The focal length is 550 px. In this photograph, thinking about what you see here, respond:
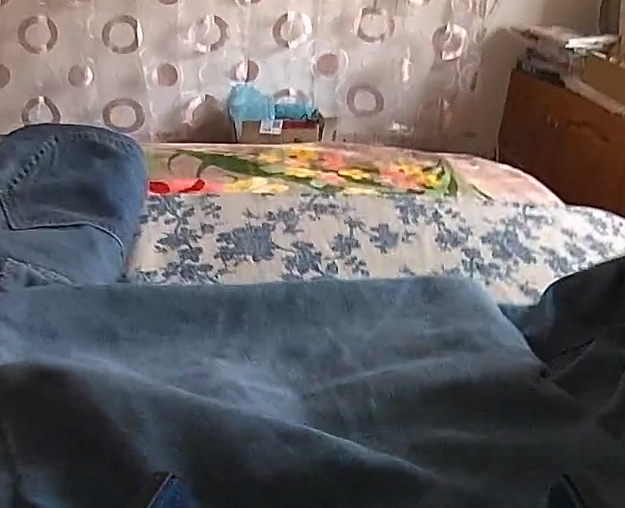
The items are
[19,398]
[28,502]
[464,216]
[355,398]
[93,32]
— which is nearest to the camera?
[28,502]

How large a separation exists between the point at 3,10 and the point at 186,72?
29.73 inches

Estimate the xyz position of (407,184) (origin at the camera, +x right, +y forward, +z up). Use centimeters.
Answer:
(22.2, 129.3, 16.6)

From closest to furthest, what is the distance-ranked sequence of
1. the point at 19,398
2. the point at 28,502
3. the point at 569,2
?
the point at 28,502, the point at 19,398, the point at 569,2

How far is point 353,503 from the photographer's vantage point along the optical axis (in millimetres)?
169

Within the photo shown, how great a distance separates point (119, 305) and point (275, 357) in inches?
3.10

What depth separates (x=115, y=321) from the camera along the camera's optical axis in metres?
0.239

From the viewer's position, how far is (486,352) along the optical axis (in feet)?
0.810

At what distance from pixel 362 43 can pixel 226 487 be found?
2.038 m

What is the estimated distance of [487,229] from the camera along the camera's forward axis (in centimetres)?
49.1

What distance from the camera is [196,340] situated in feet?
0.793

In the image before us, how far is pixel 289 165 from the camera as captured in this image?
1306 millimetres

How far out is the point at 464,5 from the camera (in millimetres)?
1982

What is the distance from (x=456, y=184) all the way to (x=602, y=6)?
1490mm

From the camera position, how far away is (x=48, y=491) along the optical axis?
16.4 centimetres

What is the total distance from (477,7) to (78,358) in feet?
7.192

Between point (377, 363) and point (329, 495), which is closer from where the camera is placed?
point (329, 495)

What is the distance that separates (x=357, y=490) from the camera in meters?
0.173

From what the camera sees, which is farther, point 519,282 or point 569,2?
point 569,2

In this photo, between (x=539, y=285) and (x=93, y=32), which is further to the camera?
(x=93, y=32)

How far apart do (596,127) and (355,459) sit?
1.896 m

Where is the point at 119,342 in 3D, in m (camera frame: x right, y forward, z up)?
(-0.085, 0.230, -0.036)

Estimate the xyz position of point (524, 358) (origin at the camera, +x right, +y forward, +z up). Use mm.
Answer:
(100, 245, -48)
